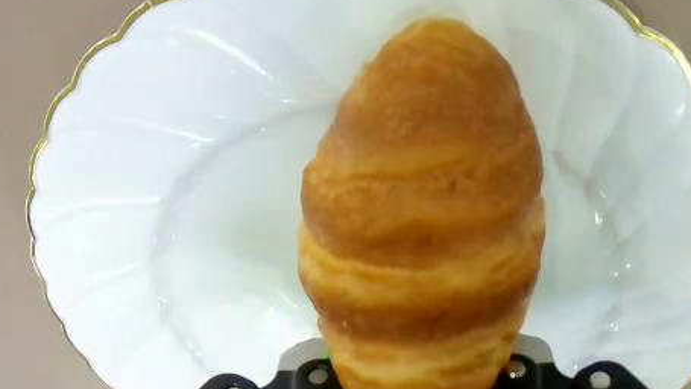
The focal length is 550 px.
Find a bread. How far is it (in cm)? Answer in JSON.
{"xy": [422, 225], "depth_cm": 9.2}
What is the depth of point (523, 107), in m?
0.10
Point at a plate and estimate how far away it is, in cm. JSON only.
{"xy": [178, 180], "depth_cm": 13.4}
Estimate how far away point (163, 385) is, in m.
0.18
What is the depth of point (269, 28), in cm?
11.0
